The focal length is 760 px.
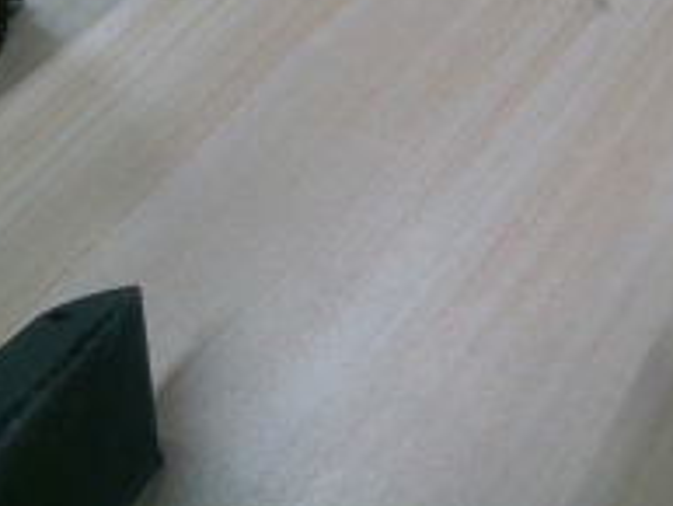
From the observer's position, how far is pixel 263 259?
117mm

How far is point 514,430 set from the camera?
102mm

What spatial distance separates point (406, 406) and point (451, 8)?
0.259ft

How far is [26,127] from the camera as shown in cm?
13.2

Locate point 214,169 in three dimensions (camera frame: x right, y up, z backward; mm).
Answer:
(-20, 14, -126)

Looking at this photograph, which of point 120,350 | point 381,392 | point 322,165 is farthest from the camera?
point 322,165

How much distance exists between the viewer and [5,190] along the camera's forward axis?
0.412 ft

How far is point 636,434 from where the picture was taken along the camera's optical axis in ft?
0.330

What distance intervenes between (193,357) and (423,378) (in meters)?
0.033

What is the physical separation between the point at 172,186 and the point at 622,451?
7.9 cm

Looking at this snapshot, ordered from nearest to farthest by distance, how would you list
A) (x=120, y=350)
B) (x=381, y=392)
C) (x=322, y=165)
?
1. (x=120, y=350)
2. (x=381, y=392)
3. (x=322, y=165)

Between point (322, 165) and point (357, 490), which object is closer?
point (357, 490)

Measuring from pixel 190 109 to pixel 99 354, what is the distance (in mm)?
65

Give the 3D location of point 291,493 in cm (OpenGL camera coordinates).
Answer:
(-0.6, -3.2, -9.9)

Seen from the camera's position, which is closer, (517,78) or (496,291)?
(496,291)

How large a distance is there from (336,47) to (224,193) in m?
0.037

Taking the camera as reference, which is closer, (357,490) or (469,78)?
(357,490)

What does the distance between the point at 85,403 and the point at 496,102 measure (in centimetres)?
8.7

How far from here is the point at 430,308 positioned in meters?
0.112

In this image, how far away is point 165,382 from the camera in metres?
0.108

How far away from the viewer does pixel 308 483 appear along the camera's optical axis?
0.099m

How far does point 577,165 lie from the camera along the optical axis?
124 millimetres

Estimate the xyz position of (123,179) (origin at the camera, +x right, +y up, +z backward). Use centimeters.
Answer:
(-3.4, 1.2, -12.6)
